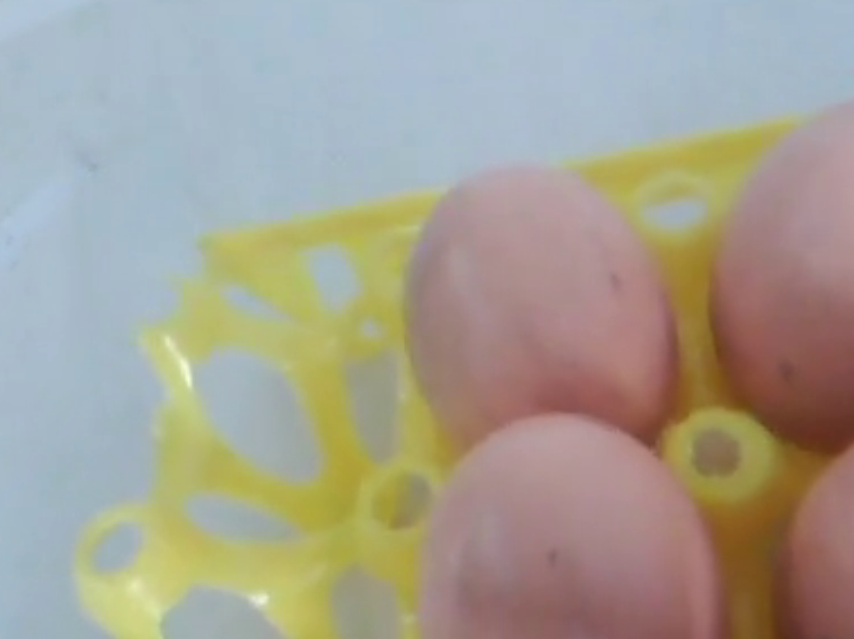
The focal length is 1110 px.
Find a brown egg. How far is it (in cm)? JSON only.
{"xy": [570, 608], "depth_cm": 13.3}
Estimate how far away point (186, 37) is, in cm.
31.6
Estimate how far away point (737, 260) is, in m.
0.161
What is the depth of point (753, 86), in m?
0.262
